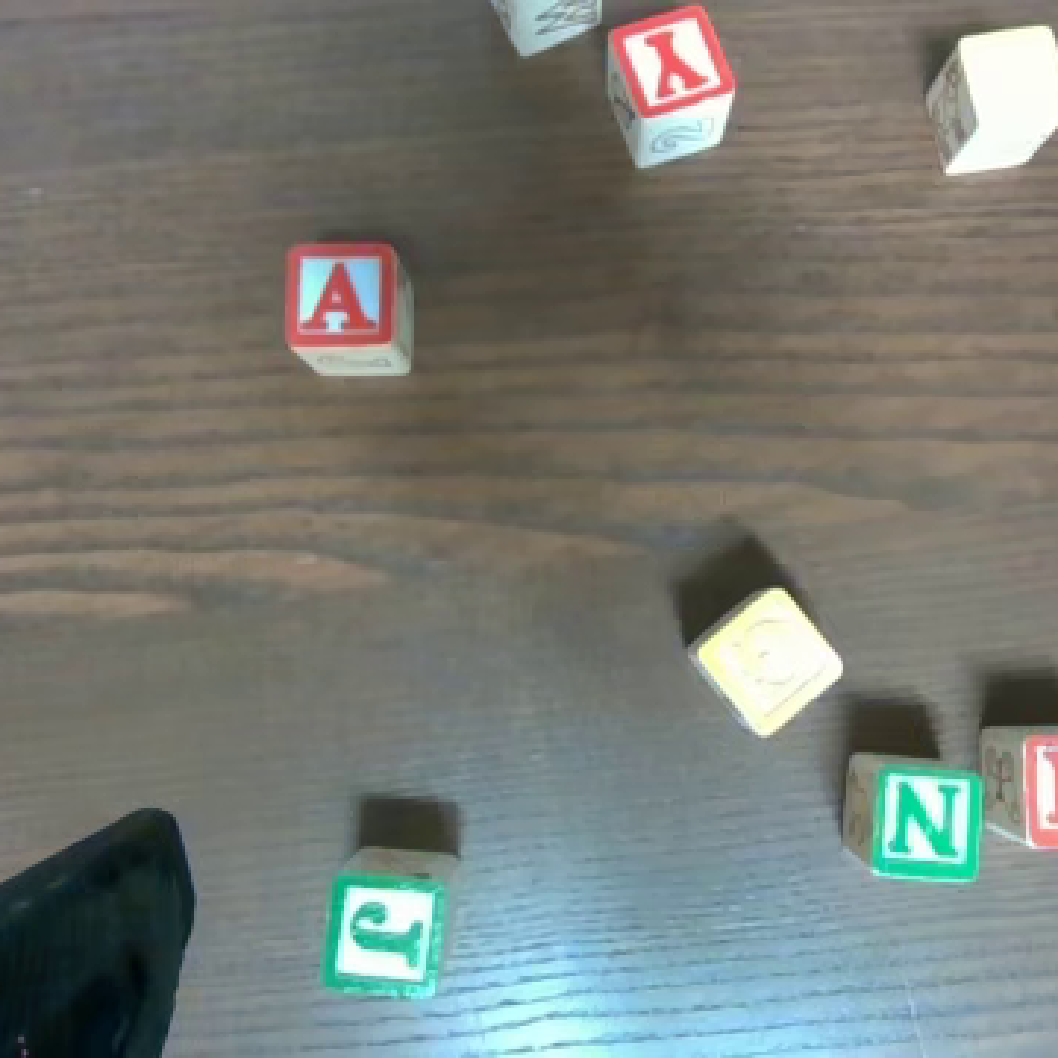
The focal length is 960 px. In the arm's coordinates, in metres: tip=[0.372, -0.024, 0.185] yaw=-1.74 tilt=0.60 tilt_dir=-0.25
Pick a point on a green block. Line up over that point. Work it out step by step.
Green block: pixel (386, 930)
Where the gripper would land: (589, 736)
Error right in the picture ≈ -0.053 m
Error up in the picture ≈ -0.049 m
Picture right, in the arm's axes = (cos(yaw), sin(yaw)) = (cos(-1.74), sin(-1.74)) = (-0.168, -0.986)
Picture up, in the arm's axes = (-sin(yaw), cos(yaw)) = (0.986, -0.168)
Move = error right × picture right + error up × picture up = -0.053 × (-0.168, -0.986) + (-0.049) × (0.986, -0.168) = (-0.039, 0.060) m
New position = tip + move = (0.372, -0.024) + (-0.039, 0.060) = (0.333, 0.036) m
Distance to move = √((-0.039)² + 0.060²) = 0.072 m
Lined up to begin with (within 0.02 m)? 0.072 ≥ 0.02, so no
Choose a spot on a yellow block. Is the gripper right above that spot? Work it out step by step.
Yellow block: pixel (768, 659)
Where the gripper would land: (589, 736)
Error right in the picture ≈ 0.048 m
Error up in the picture ≈ 0.023 m
Picture right, in the arm's axes = (cos(yaw), sin(yaw)) = (cos(-1.74), sin(-1.74)) = (-0.168, -0.986)
Picture up, in the arm's axes = (-sin(yaw), cos(yaw)) = (0.986, -0.168)
Move = error right × picture right + error up × picture up = 0.048 × (-0.168, -0.986) + 0.023 × (0.986, -0.168) = (0.015, -0.051) m
New position = tip + move = (0.372, -0.024) + (0.015, -0.051) = (0.387, -0.075) m
Distance to move = √(0.015² + (-0.051)²) = 0.053 m
Lined up (within 0.02 m)? 0.053 ≥ 0.02, so no
